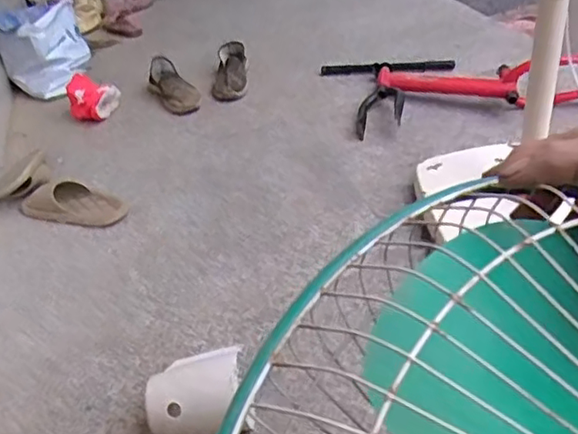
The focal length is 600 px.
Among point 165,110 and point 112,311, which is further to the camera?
point 165,110

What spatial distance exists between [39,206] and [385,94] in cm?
84.0

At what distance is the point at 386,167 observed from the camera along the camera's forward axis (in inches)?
52.46

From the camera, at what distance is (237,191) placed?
129.3 cm

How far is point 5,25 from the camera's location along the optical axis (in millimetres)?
1583

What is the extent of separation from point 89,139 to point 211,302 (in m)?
0.675

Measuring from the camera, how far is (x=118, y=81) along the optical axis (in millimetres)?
1763

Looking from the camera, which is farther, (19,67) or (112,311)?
(19,67)

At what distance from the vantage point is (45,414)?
2.886 feet

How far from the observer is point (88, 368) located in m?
0.941

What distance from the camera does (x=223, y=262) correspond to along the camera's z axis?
3.657 feet

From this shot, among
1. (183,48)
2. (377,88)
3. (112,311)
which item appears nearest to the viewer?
(112,311)

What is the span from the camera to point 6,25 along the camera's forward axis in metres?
1.581

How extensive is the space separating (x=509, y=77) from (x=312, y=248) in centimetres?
67.9

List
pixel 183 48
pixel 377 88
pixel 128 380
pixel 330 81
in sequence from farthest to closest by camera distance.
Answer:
pixel 183 48 → pixel 330 81 → pixel 377 88 → pixel 128 380

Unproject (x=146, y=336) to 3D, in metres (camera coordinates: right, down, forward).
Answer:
(-0.234, 0.197, 0.990)

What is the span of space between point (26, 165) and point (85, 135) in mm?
247

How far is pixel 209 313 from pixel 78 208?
42.5cm

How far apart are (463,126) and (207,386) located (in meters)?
0.975

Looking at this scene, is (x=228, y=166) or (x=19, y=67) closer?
(x=228, y=166)

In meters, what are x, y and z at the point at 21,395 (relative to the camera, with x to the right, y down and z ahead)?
(-0.402, 0.268, 0.907)

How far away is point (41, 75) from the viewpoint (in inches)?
64.95

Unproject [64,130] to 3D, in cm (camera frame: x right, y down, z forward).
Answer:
(-57.1, -22.0, 153.0)
